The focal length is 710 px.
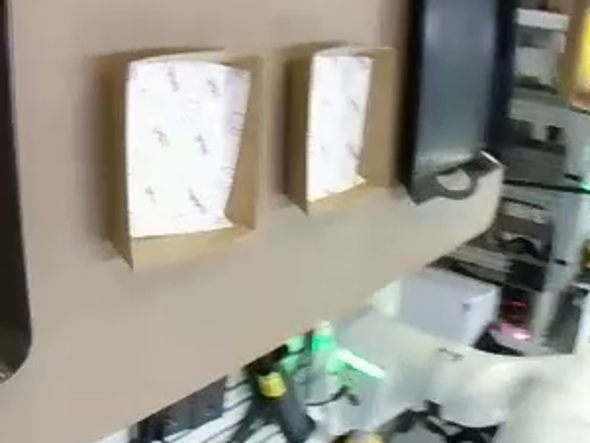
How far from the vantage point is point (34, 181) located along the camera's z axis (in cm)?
42.7

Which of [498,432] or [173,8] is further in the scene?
[498,432]

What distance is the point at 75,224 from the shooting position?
1.517ft

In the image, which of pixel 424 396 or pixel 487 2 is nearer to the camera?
pixel 487 2

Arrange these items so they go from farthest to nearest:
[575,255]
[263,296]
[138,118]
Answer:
[575,255]
[263,296]
[138,118]

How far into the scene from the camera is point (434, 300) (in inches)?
94.51

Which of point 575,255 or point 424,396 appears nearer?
point 424,396

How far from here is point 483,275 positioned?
261.8cm

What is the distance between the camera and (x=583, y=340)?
8.020 feet

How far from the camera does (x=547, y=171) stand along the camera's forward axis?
2.437m

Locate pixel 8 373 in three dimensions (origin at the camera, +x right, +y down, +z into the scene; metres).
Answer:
(-0.176, 0.093, 0.406)

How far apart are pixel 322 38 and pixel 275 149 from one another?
118 millimetres

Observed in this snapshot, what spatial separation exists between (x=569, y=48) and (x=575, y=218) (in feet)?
6.268

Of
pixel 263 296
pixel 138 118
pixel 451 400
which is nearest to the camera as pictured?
pixel 138 118

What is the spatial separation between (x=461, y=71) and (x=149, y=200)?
1.673 ft

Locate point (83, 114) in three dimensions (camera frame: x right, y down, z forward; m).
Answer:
(-0.138, -0.072, 0.449)

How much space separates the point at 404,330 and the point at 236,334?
19.25 inches

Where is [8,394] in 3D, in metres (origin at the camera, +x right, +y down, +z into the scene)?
(-0.192, 0.116, 0.442)

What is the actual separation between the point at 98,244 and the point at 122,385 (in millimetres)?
122

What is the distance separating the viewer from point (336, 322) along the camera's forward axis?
108.2 cm

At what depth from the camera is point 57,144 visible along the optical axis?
0.436m

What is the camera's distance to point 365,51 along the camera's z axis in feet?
2.229

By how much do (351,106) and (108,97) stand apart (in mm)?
295
